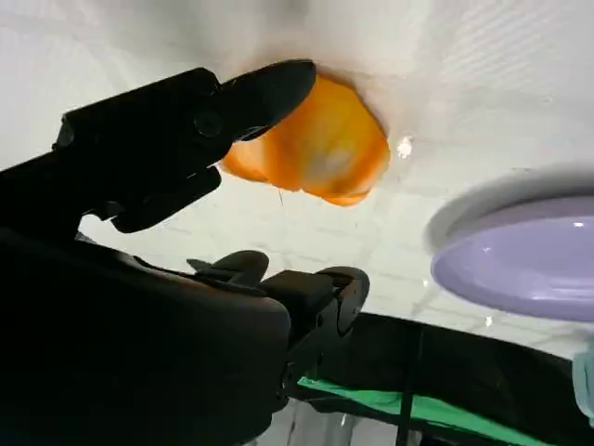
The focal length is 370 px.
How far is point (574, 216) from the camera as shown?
187mm

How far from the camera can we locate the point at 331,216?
0.306 m

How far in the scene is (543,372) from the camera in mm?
813

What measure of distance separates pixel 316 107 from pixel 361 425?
1573 mm

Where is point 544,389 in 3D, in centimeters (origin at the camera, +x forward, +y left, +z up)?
(80.4, -55.1, -36.5)

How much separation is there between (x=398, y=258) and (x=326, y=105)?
21.8cm

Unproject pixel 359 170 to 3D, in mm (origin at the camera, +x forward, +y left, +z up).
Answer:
(185, -32, 29)

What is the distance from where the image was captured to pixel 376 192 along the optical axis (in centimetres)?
26.0

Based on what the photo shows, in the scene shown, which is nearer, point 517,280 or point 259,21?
point 259,21

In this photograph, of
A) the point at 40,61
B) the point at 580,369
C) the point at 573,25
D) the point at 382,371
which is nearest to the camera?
the point at 573,25

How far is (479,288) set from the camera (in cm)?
33.1

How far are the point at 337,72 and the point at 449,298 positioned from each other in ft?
1.085

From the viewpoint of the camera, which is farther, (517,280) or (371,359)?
(371,359)

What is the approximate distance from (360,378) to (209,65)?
0.796 m

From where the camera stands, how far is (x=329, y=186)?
18.7 cm

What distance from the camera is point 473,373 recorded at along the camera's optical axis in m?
0.813

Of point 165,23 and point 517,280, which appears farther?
point 517,280

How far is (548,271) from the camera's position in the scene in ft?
0.982

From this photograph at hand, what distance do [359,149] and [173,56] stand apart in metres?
0.109

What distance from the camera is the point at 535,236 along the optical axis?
25.8cm

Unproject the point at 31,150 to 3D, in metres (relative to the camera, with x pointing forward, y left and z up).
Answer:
(0.328, 0.243, 0.069)

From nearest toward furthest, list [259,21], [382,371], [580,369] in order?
[259,21] < [580,369] < [382,371]

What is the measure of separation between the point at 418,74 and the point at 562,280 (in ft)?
0.812
